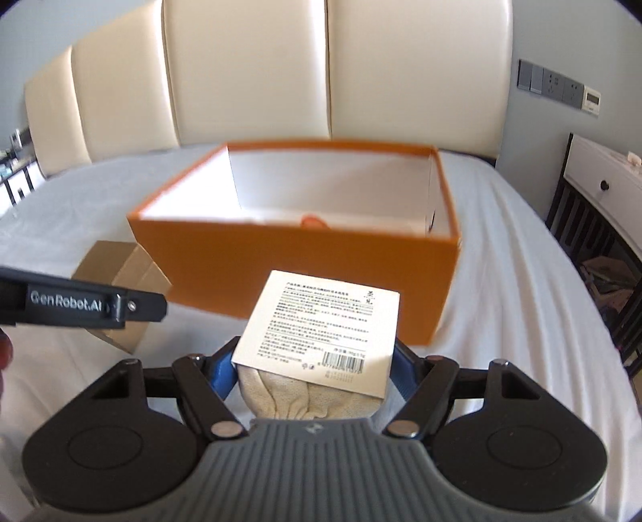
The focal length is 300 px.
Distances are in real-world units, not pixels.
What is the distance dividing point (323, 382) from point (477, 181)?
58.6 centimetres

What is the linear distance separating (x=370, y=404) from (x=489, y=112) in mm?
805

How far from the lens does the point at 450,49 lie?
52.8cm

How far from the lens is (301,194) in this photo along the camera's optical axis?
464 mm

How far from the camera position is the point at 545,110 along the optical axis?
610 mm

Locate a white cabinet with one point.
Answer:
[602, 185]

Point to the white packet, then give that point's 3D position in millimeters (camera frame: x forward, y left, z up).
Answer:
(321, 327), at (116, -2, -22)

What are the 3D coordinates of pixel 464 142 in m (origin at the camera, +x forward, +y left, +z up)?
(0.679, -0.393, 0.342)

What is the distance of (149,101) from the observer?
2.437 ft

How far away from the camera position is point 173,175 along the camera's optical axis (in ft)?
2.122

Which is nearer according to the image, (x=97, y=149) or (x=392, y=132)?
(x=392, y=132)

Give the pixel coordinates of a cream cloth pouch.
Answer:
(305, 396)

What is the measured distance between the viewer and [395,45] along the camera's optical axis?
0.556m

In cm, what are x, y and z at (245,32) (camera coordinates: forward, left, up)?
(58.8, 18.8, 62.5)

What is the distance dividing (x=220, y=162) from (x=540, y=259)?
462mm

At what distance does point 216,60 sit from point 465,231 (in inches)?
29.98

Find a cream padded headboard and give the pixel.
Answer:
(329,72)

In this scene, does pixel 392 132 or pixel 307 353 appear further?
pixel 392 132

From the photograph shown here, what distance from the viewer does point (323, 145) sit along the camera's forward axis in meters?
0.401

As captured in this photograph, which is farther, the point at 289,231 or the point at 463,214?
the point at 463,214

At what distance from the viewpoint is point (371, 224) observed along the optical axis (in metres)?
0.410
